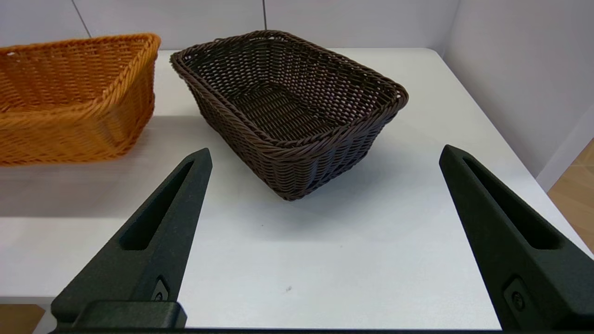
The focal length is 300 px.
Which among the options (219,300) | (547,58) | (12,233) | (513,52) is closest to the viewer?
(219,300)

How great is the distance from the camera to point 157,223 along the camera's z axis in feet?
0.294

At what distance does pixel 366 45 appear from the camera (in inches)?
25.53

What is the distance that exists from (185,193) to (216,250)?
20.6cm

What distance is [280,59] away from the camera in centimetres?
47.5

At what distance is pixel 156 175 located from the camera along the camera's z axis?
0.367 meters

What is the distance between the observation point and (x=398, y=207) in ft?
1.041

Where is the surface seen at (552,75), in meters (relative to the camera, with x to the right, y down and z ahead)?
(0.312, -0.114, 0.365)

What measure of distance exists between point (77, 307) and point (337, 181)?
0.302 metres

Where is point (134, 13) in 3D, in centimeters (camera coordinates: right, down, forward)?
(-34.2, -32.6, 62.4)

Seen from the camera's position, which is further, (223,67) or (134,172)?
(223,67)

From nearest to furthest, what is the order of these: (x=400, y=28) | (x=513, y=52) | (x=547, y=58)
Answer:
(x=547, y=58) < (x=513, y=52) < (x=400, y=28)

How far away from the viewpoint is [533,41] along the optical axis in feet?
1.291

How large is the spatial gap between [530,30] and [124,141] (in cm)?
53.4

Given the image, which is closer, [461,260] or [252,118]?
[461,260]

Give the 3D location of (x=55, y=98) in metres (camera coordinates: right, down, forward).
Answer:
(-0.383, -0.111, 0.470)

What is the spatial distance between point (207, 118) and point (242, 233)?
194 mm

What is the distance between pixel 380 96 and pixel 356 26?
13.82 inches

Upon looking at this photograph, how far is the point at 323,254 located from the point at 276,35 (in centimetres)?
34.6

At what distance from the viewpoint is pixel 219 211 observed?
0.321 m

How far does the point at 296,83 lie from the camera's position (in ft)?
1.522

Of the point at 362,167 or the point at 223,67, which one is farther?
the point at 223,67

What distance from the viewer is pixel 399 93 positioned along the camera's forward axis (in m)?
0.326
